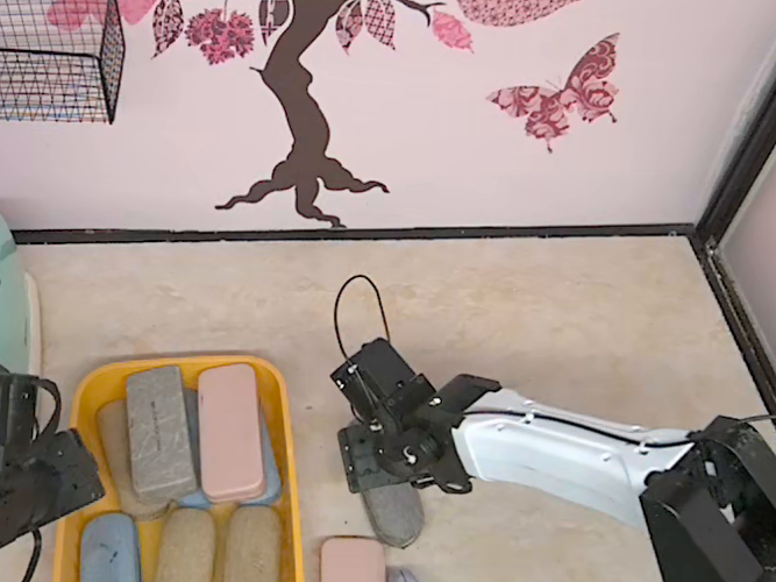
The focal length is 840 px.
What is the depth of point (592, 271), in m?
1.19
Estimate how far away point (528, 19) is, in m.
1.04
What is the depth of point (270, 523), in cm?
91.2
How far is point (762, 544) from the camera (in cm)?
51.6
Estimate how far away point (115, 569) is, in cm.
87.9
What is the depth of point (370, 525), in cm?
93.5
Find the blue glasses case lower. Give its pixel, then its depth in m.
(194, 499), 0.920 m
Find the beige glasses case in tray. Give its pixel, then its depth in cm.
(248, 579), 86.8 cm
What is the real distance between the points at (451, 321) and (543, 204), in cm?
25.4
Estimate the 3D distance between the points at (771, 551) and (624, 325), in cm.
66.4
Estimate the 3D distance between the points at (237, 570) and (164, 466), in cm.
13.6
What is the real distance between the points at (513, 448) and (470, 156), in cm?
67.4
